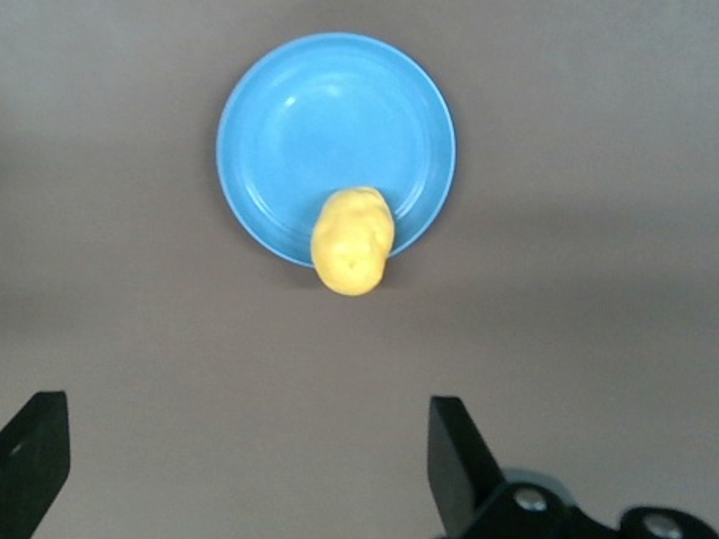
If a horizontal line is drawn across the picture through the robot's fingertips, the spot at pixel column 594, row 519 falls below it.
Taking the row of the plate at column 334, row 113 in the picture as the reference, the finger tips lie below it.
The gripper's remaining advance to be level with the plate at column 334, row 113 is 37.9 cm.
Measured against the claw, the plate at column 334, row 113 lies right.
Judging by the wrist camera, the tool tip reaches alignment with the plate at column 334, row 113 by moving up.
